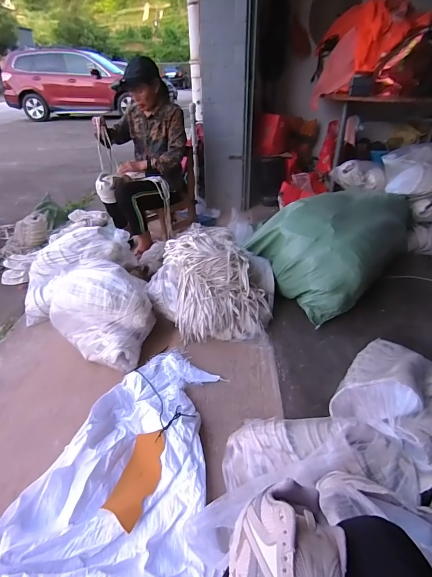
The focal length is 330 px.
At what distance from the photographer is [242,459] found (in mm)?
836

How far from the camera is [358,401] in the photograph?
93.8 cm

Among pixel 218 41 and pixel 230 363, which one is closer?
pixel 230 363

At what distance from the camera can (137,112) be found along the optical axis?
76.53 inches

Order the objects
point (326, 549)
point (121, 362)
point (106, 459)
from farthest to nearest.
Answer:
1. point (121, 362)
2. point (106, 459)
3. point (326, 549)

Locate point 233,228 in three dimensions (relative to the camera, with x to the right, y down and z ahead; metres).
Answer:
(0.118, -0.401, 2.168)

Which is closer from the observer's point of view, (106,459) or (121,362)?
(106,459)

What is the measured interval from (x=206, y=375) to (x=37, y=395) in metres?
0.627

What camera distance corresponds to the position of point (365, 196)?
1731 mm

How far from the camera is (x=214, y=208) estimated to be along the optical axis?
2665mm

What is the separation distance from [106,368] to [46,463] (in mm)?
374

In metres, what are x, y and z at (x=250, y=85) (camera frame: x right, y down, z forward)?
(0.234, -1.391, 2.234)

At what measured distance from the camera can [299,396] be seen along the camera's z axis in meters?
1.117

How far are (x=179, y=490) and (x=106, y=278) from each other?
0.811 m

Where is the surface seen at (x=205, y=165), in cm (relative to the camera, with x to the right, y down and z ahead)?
(-8.5, -97.5, 257.8)

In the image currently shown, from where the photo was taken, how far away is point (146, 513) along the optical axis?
79.9 cm

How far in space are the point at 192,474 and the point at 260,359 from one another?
528 millimetres

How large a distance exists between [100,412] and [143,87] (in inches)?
68.57

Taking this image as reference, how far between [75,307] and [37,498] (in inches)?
24.99

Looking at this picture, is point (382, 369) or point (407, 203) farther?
point (407, 203)

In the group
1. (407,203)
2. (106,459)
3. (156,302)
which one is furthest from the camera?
(407,203)

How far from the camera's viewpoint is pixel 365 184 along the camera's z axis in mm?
2181

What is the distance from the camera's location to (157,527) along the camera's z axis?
30.26 inches
